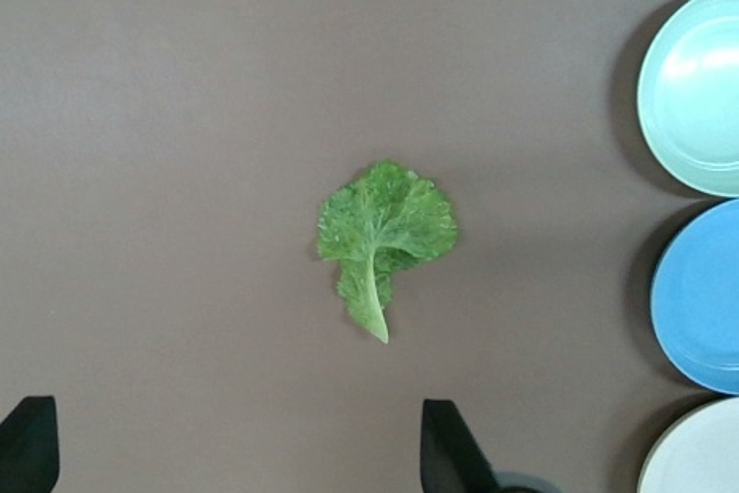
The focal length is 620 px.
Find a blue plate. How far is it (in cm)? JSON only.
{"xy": [717, 283], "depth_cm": 60.5}
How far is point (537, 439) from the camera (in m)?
0.636
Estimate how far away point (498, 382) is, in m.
0.629
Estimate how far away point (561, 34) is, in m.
0.585
